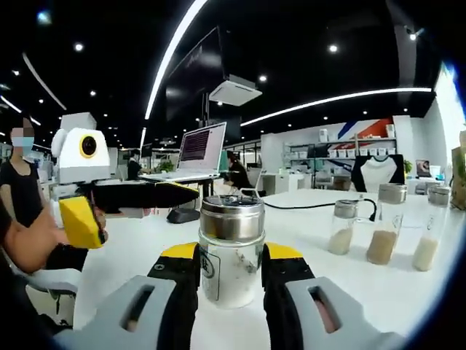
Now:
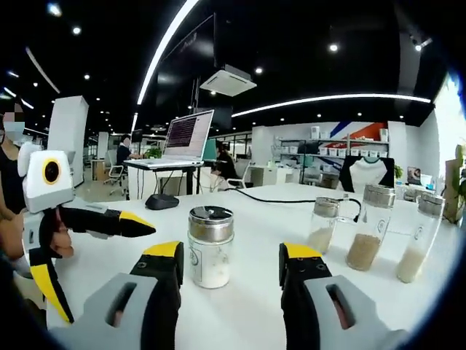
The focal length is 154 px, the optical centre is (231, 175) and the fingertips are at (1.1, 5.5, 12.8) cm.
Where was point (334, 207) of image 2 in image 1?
[353, 208]
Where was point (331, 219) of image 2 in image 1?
[350, 219]
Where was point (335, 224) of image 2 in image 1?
[354, 224]
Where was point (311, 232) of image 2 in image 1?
[332, 234]
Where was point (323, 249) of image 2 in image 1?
[345, 249]
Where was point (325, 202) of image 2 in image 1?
[344, 204]
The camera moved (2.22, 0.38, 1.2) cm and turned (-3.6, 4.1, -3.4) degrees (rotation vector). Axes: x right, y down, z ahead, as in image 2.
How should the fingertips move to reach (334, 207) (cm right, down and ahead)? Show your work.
In image 1: (353, 208)
Lens distortion: too large to triangulate
Depth by eye ≈ 18.8 cm
Right of the camera ≈ 15.3 cm
Down from the camera ≈ 4.9 cm
From the fingertips = (right, down, depth) - fingertips = (15.3, 4.9, 18.8) - (1.1, 5.5, 12.8) = (14.2, -0.6, 6.0) cm
Between the fingers? no
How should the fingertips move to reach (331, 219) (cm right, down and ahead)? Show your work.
In image 1: (350, 219)
Lens distortion: too large to triangulate
Depth by eye ≈ 18.7 cm
Right of the camera ≈ 14.9 cm
Down from the camera ≈ 6.5 cm
From the fingertips = (right, down, depth) - fingertips = (14.9, 6.5, 18.7) - (1.1, 5.5, 12.8) = (13.8, 1.0, 5.9) cm
Between the fingers? no
